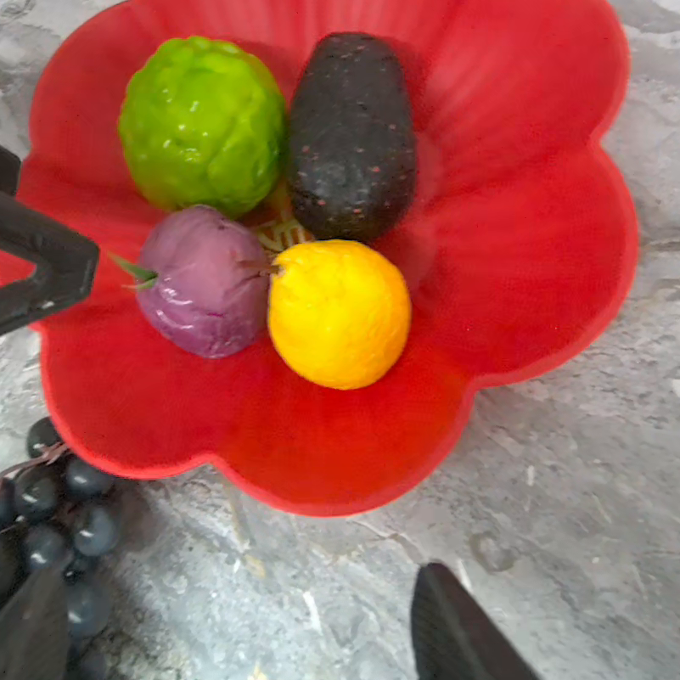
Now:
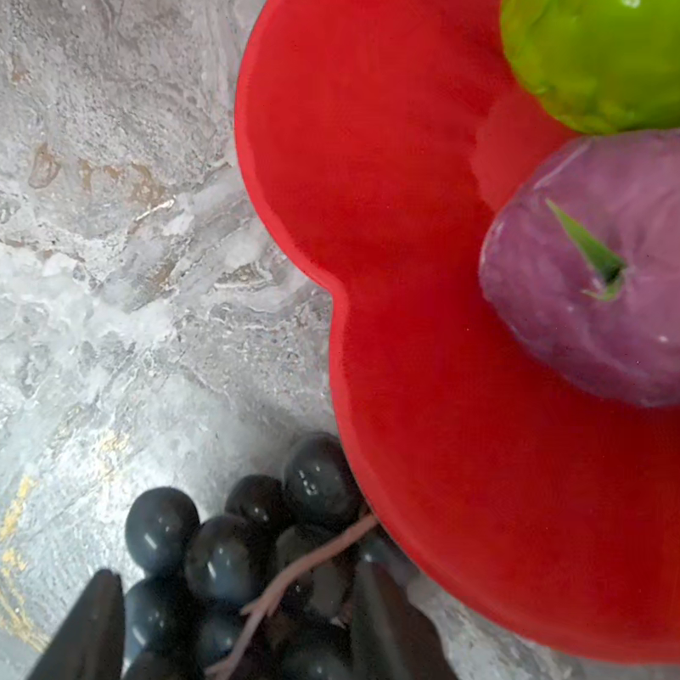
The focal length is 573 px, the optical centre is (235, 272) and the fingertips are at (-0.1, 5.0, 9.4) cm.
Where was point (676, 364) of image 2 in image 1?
[200, 316]
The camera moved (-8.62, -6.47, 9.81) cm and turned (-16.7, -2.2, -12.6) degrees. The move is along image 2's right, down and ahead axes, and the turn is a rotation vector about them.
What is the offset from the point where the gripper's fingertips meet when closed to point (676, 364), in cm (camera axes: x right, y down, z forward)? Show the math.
Match in image 1: (200, 316)
Lens distortion: small
Without the rotation = (200, 316) rotated by (16.7, 2.2, 12.6) degrees = (231, 142)
Parallax in x = 231 − 676 = -445 px
Pixels from centre = 231 − 235 = -4 px
Depth = (focal length × move right − pixels from centre × move ahead) ÷ parallax = (573 × (-8.62) − (-4) × 9.81) ÷ (-445) = (-4939.26 − (-39.24)) ÷ (-445) = -4900.02 ÷ (-445) = 11.0 cm
Right of the camera = (x − centre x) × depth ÷ focal length = (676 − 235) × 11.0 ÷ 573 = 8.5 cm
Down from the camera = (y − centre y) × depth ÷ focal length = (364 − 272) × 11.0 ÷ 573 = 1.8 cm
From the fingertips = (right, down, depth) − fingertips = (8.5, 1.8, 11.0) − (-0.1, 5.0, 9.4) = (8.6, -3.2, 1.6) cm
Between the fingers? no
